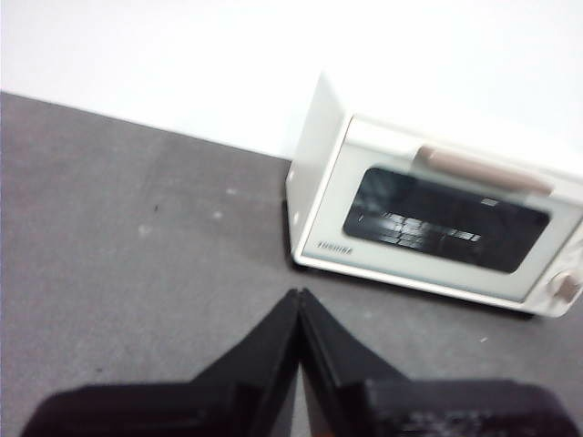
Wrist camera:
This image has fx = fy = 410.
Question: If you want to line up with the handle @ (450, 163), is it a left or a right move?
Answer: Right.

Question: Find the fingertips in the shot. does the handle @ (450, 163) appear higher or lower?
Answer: Higher.

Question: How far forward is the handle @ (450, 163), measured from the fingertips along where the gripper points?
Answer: 267 mm.

